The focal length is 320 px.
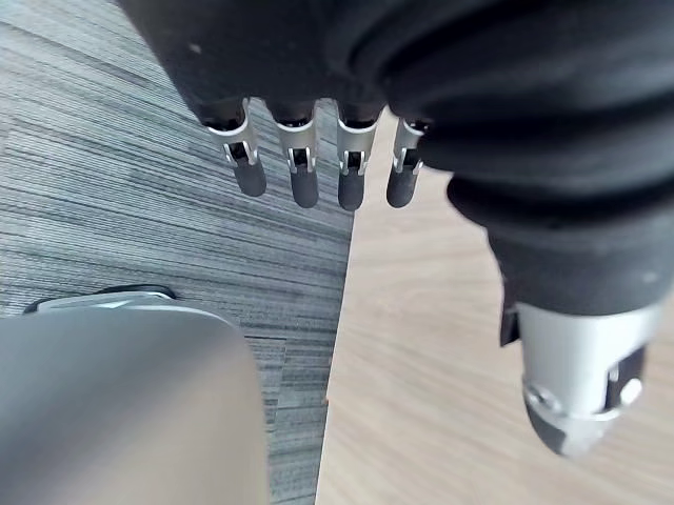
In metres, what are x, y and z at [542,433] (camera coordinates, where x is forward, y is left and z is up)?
(0.087, -0.053, -0.047)

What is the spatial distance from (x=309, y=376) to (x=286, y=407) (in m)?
0.075

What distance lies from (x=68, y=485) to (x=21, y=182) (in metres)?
0.571

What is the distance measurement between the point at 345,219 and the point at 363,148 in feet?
2.056

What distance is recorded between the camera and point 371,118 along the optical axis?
0.403 feet

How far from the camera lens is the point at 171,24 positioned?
0.165 feet

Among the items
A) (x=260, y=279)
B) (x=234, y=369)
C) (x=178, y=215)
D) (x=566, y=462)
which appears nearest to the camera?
(x=234, y=369)

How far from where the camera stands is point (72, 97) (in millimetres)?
496

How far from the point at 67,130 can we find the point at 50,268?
0.214 metres

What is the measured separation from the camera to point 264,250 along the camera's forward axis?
25.74 inches

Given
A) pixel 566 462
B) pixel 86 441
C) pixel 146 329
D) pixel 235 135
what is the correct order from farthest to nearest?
pixel 566 462, pixel 146 329, pixel 235 135, pixel 86 441

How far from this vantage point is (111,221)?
0.517 m

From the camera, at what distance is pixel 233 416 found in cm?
16.5

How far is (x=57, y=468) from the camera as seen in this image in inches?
3.51

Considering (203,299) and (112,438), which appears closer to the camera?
(112,438)

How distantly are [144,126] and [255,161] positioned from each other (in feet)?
1.748

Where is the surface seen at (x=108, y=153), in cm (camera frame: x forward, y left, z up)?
(51.9, 38.7, 17.7)

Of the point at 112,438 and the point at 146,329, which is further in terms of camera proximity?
the point at 146,329

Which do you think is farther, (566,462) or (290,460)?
(290,460)

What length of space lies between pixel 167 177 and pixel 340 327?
462 mm

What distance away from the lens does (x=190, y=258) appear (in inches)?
22.73

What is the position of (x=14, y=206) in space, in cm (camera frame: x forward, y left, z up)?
(45.5, 48.0, 7.9)

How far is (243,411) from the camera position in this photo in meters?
0.176
